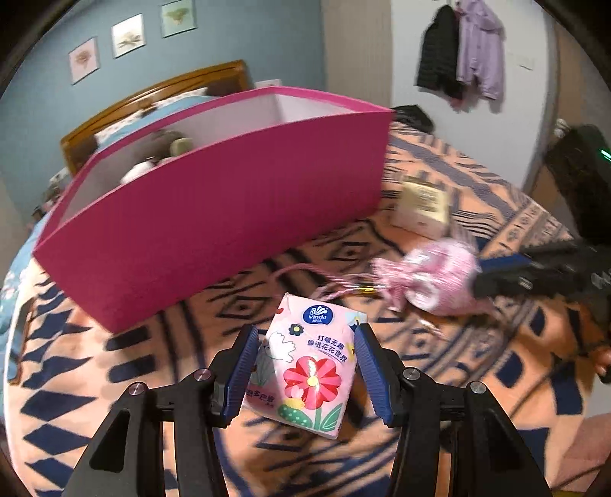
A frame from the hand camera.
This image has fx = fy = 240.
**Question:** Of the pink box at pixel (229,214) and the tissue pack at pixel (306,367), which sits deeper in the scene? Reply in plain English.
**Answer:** Ranking the pink box at pixel (229,214) and the tissue pack at pixel (306,367) by depth, the farther comes out as the pink box.

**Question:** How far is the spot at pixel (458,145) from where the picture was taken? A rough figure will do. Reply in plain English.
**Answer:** The estimated depth of the spot at pixel (458,145) from the camera is 114 centimeters.

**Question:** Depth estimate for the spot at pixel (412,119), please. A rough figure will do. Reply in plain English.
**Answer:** The estimated depth of the spot at pixel (412,119) from the camera is 118 centimeters.

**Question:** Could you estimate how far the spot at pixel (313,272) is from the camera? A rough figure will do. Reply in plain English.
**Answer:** The spot at pixel (313,272) is at a depth of 18 centimeters.

